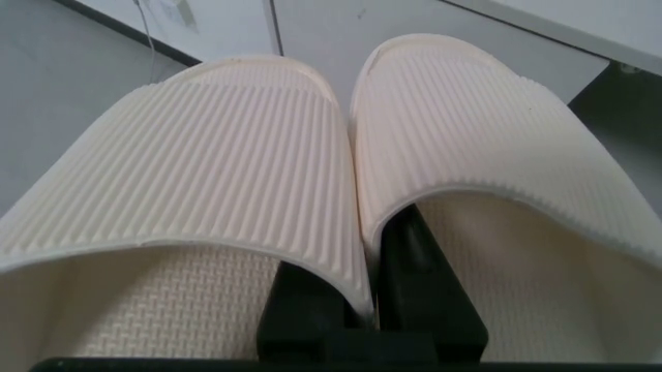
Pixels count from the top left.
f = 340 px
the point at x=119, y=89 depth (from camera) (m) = 1.21
